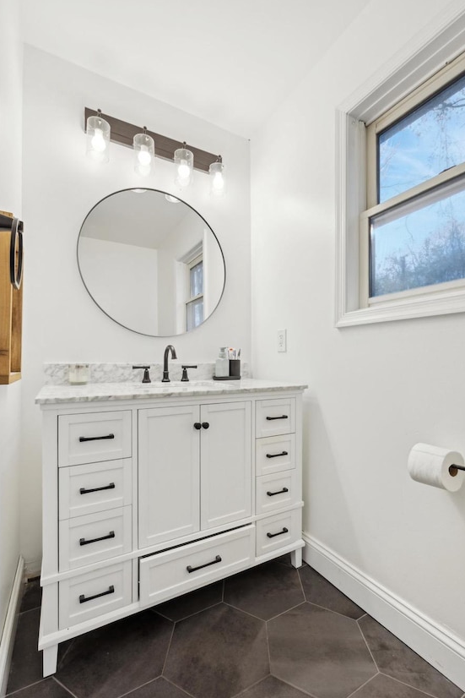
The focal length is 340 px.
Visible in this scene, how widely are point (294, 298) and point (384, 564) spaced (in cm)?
128

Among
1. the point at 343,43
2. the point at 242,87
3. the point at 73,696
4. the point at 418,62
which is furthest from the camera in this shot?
the point at 242,87

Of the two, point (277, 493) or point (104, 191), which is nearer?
point (277, 493)

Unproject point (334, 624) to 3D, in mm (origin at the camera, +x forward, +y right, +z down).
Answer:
(1273, 398, 1070)

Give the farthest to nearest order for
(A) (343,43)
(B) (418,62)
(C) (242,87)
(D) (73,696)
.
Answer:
(C) (242,87)
(A) (343,43)
(B) (418,62)
(D) (73,696)

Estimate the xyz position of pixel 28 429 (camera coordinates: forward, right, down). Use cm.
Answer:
(160, -95, 38)

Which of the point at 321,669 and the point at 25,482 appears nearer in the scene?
the point at 321,669

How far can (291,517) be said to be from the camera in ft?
5.19

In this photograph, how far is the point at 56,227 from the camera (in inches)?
67.3

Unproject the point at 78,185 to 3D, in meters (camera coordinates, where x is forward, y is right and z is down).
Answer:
(1.76, -0.77, -0.81)

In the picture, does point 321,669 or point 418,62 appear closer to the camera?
point 321,669

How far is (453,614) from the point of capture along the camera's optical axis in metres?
1.05

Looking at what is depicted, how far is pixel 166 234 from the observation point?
6.42 ft

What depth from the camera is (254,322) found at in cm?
220

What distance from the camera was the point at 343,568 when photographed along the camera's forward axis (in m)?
1.46

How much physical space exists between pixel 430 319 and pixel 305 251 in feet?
2.64

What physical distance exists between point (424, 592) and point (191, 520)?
0.87 metres

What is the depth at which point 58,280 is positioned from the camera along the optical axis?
170 centimetres

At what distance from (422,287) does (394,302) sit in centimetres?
12

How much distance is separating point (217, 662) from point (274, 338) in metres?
1.46

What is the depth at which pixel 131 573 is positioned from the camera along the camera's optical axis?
1208 mm

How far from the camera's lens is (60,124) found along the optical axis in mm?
1735

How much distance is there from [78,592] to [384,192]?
1.95m
